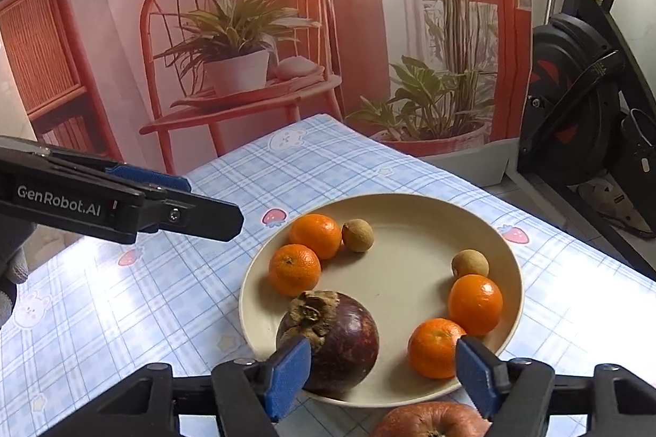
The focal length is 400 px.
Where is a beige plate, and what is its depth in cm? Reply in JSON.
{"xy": [392, 277], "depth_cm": 29.4}
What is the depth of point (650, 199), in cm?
78.0
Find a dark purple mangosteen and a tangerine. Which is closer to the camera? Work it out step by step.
Dark purple mangosteen: pixel (334, 346), depth ~ 19.2 cm
Tangerine: pixel (434, 346), depth ~ 21.6 cm
Compare the depths: 19.2 < 21.6
Answer: dark purple mangosteen
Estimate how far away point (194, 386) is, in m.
0.08
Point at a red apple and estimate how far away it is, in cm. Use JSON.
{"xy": [429, 428], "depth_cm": 15.8}
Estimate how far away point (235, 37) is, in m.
0.69
